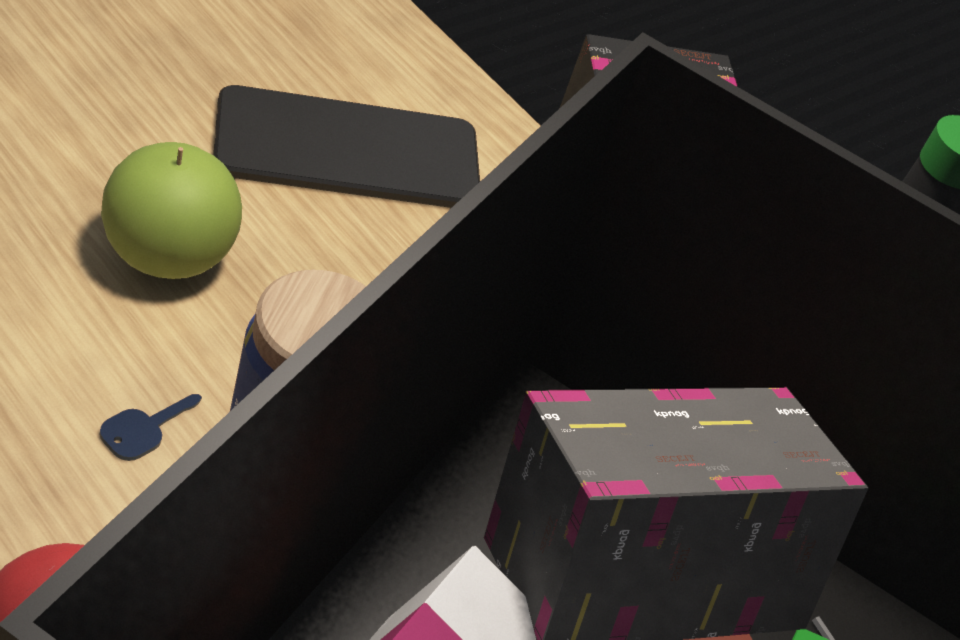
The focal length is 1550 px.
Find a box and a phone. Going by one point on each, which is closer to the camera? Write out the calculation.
Box: at (670, 512), depth ~ 56.7 cm
Phone: at (345, 146), depth ~ 91.9 cm
Comparison: 56.7 < 91.9
Closer: box
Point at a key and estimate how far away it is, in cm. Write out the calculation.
Pixel: (140, 429)
Opposite edges: (107, 446), (201, 399)
Size in pixels = sqrt((201 - 107)**2 + (446 - 399)**2) = 105 px
True size ~ 5.4 cm
Depth = focal length * true size / size in pixels = 1550 * 5.4 / 105 = 79.7 cm
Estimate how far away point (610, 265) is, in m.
0.775
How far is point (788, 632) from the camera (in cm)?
76.5
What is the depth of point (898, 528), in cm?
76.9
